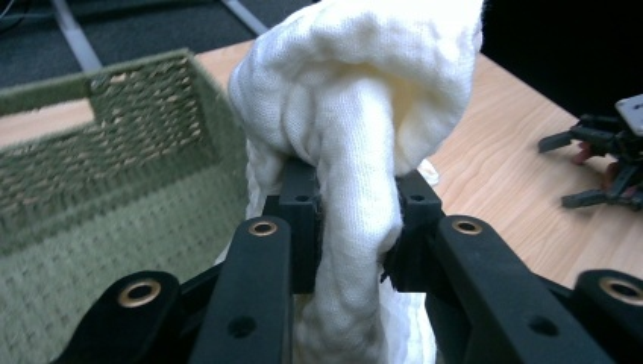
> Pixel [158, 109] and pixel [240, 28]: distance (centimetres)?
Close to 162.0 centimetres.
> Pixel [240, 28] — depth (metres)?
1.721 metres or so.
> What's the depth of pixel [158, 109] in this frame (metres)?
Roughly 0.307 metres.
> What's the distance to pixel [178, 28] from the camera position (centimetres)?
That's 161.7 centimetres.
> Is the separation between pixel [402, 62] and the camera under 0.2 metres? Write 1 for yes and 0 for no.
1
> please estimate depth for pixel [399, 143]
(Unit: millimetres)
Roughly 92 millimetres from the viewpoint.
